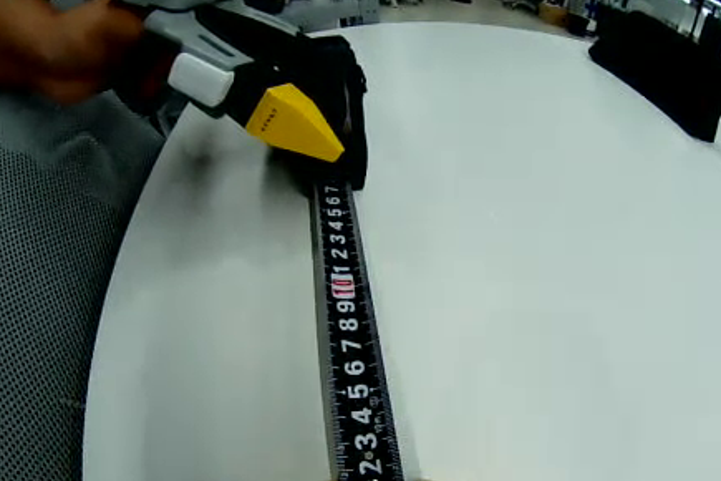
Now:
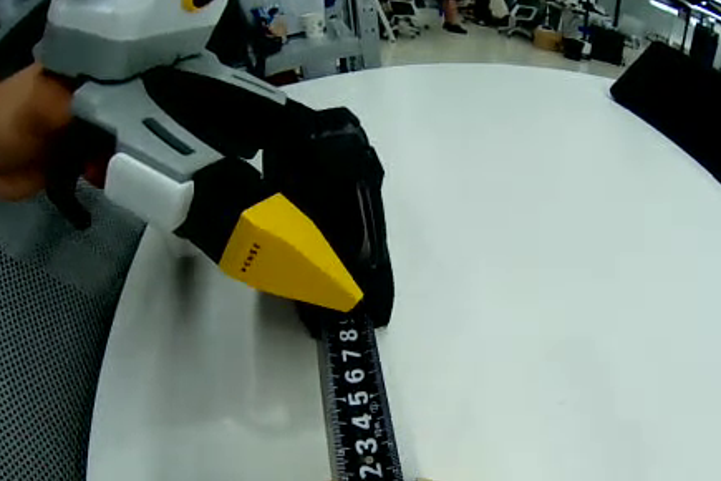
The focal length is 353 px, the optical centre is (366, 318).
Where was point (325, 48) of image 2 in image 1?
[326, 9]
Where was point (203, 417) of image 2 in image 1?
[218, 263]
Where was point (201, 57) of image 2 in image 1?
[232, 0]
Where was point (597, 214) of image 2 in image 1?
[556, 137]
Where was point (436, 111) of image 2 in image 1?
[424, 59]
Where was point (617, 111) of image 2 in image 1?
[595, 70]
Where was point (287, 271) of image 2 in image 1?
[293, 130]
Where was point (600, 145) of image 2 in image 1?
[571, 92]
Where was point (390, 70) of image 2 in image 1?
[386, 26]
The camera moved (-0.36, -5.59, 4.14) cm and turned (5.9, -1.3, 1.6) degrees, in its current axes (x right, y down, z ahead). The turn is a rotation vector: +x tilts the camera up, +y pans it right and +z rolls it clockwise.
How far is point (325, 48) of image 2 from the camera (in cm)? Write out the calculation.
In image 1: (326, 9)
Lens distortion: too large to triangulate
Estimated depth ≈ 71.5 cm
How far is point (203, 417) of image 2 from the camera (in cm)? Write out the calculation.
In image 1: (218, 263)
Lens distortion: too large to triangulate
Estimated depth ≈ 14.8 cm
